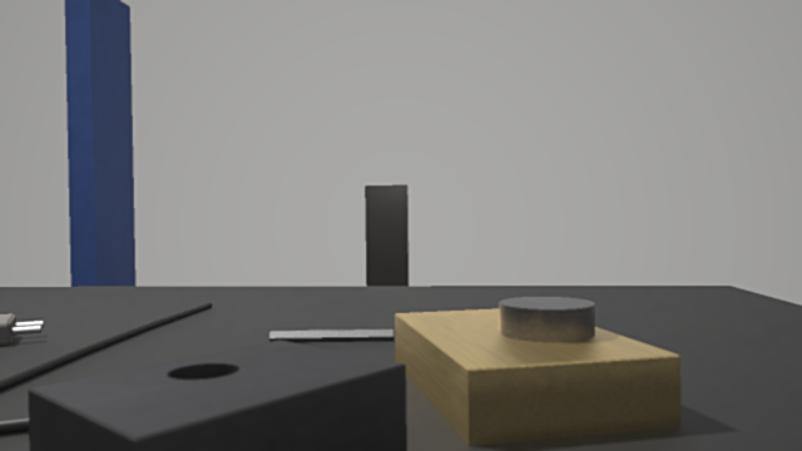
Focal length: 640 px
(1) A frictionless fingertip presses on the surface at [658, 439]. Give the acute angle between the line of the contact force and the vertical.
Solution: 0 degrees
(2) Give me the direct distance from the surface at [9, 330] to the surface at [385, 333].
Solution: 9 inches
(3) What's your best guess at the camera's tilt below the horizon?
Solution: 1 degree
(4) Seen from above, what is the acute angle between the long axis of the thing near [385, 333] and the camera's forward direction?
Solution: 90 degrees
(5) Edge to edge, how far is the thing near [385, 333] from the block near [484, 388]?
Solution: 2 inches
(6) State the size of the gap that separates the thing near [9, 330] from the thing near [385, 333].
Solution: 5 inches
